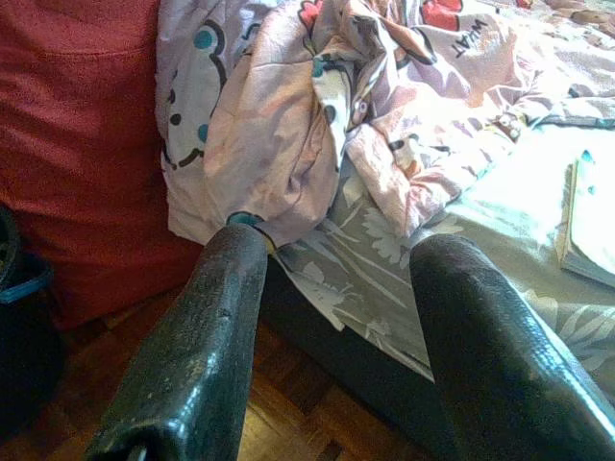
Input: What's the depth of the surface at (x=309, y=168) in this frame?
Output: approx. 45.2 centimetres
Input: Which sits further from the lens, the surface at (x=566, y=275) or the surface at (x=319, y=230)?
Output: the surface at (x=319, y=230)
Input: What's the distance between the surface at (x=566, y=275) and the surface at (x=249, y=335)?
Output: approx. 39.0 centimetres
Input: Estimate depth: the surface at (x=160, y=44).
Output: approx. 54.4 centimetres
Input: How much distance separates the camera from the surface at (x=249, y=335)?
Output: approx. 7.5 centimetres
